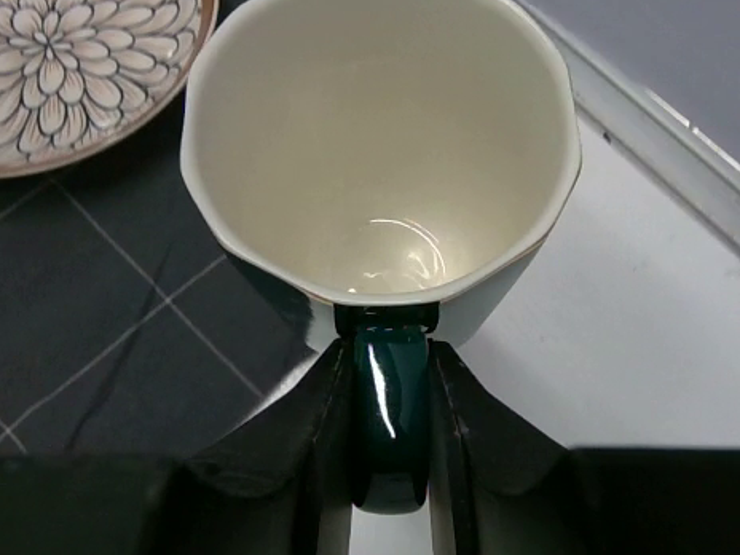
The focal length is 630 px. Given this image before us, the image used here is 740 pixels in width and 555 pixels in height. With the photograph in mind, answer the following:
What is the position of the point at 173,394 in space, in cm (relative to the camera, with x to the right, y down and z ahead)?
(-9.0, 5.3, 29.1)

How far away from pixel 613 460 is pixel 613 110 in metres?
0.365

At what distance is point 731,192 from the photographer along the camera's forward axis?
0.338 metres

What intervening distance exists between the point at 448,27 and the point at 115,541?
0.139 m

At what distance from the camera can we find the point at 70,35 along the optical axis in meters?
0.361

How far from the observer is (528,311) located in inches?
12.23

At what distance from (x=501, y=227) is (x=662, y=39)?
235 mm

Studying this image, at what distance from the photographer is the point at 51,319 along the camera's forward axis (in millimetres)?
303

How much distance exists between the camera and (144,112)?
12.23 inches

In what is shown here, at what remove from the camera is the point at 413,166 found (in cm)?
17.6

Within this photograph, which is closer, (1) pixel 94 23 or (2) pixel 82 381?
(2) pixel 82 381

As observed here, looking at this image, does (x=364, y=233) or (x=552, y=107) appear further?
(x=364, y=233)

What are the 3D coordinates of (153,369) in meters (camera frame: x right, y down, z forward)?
(-0.100, 0.042, 0.295)

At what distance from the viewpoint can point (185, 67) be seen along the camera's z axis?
1.088ft

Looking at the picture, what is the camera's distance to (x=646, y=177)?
340 millimetres

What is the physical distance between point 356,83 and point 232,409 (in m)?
0.179

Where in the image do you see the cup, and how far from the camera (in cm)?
[381,141], 17.2 cm
